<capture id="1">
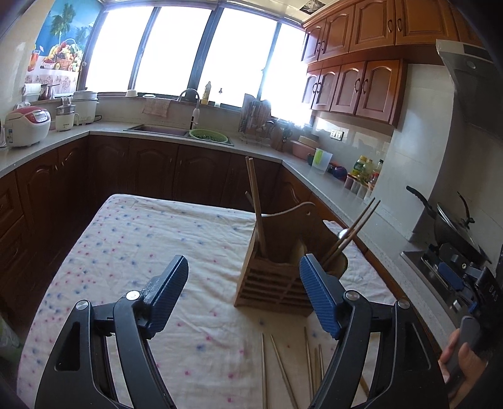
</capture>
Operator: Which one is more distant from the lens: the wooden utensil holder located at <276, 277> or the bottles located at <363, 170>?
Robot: bottles
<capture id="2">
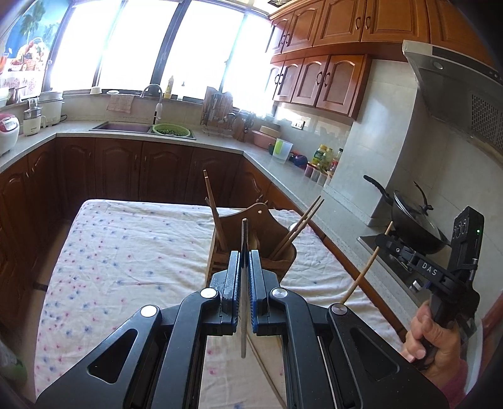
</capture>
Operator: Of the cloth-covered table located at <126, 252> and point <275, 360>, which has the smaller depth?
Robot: point <275, 360>
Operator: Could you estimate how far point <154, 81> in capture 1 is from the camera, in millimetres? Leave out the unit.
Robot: 1500
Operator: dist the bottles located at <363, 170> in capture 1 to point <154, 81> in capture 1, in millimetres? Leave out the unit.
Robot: 2003
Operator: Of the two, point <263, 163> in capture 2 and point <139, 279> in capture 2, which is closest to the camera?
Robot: point <139, 279> in capture 2
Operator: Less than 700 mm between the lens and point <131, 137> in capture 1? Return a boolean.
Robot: False
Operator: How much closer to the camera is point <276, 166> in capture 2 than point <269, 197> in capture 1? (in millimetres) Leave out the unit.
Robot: 191
